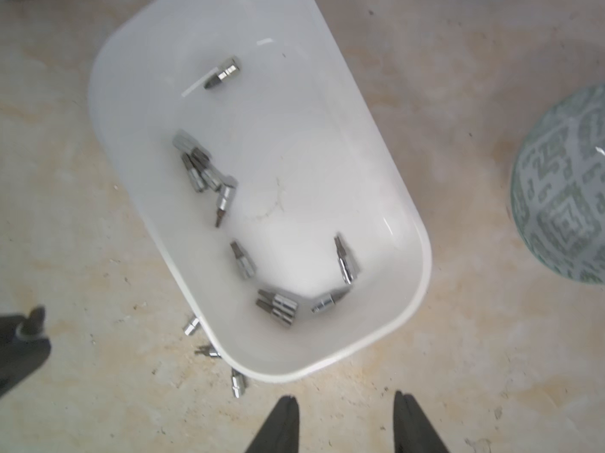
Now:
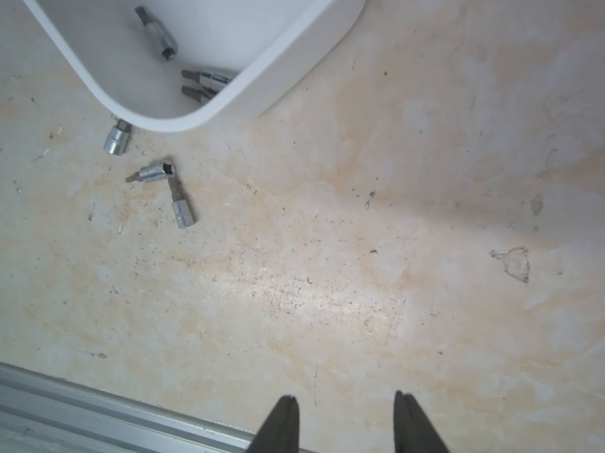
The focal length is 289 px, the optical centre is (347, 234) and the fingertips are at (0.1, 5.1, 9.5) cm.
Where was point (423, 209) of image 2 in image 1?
[421, 403]
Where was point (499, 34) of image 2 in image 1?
[481, 305]
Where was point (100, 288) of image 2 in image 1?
[149, 427]
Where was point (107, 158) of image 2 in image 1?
[180, 332]
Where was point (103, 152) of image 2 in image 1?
[178, 327]
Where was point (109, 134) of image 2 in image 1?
[188, 320]
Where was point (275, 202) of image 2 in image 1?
[312, 385]
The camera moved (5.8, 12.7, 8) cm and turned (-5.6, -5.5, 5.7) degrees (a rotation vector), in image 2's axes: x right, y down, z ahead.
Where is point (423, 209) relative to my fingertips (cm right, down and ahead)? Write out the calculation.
In image 1: (421, 403)
Lens distortion: small, but non-square pixels can throw off triangulation
Estimated depth ≈ 19.1 cm
Right of the camera = (x − centre x) × depth / focal length = (423 − 347) × 19.1 / 289 = 5.0 cm
Down from the camera = (y − centre y) × depth / focal length = (209 − 234) × 19.1 / 289 = -1.7 cm
From the fingertips = (right, down, depth) − fingertips = (5.0, -1.7, 19.1) − (0.1, 5.1, 9.5) = (4.9, -6.8, 9.6) cm
If I closed now, would that point be between the fingertips? no
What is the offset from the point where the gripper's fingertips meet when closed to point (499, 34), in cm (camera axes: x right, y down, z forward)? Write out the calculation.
In image 1: (481, 305)
Lens distortion: small, but non-square pixels can throw off triangulation
Estimated depth ≈ 16.5 cm
Right of the camera ≈ 8.7 cm
Down from the camera ≈ -10.7 cm
From the fingertips = (right, down, depth) − fingertips = (8.7, -10.7, 16.5) − (0.1, 5.1, 9.5) = (8.6, -15.8, 7.0) cm
If I closed now, would that point be between the fingertips? no
